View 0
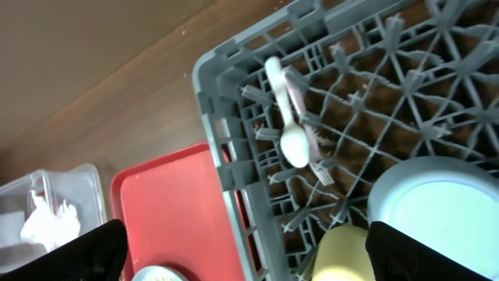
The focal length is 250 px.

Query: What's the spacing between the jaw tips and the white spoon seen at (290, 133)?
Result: About 216 mm
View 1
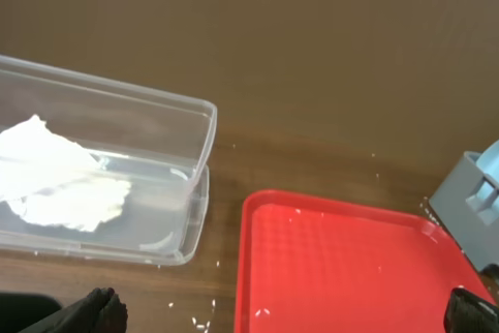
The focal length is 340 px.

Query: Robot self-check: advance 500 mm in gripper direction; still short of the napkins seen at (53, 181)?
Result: No
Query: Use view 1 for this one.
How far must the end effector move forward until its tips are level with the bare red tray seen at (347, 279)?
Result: About 223 mm
